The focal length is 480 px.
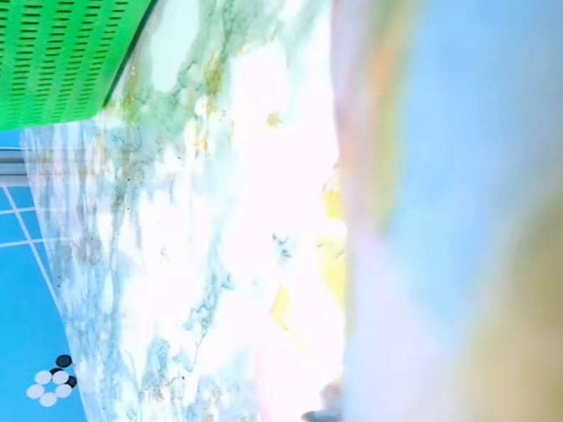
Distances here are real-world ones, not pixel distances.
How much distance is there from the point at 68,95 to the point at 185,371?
194 mm

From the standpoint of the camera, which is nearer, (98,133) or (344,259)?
(344,259)

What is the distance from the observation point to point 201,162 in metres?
0.298

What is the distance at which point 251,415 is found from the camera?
0.275 meters

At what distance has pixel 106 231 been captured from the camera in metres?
0.495

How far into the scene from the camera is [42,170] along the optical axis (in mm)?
699

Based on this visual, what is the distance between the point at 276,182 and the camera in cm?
23.0

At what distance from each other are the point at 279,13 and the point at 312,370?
14.3cm

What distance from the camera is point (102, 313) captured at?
55.6cm

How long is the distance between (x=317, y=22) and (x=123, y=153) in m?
0.258

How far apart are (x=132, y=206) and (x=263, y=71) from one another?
0.691 ft

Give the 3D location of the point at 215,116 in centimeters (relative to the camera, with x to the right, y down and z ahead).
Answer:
(-2.9, -4.5, 27.8)

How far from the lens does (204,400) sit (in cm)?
33.2

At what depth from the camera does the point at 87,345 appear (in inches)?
25.60

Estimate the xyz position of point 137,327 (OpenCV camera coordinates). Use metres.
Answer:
(-0.106, 0.089, 0.439)

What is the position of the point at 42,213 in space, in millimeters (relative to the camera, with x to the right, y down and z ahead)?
(-276, 9, 745)

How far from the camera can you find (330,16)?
7.37 inches

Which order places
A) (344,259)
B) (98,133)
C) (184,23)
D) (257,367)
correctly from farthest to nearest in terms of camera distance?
(98,133)
(184,23)
(257,367)
(344,259)

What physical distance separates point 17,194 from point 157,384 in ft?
1.863

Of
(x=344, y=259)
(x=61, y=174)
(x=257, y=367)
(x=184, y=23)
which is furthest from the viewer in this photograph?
(x=61, y=174)

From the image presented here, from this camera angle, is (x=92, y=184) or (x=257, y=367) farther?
(x=92, y=184)

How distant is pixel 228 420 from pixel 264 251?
0.116 metres
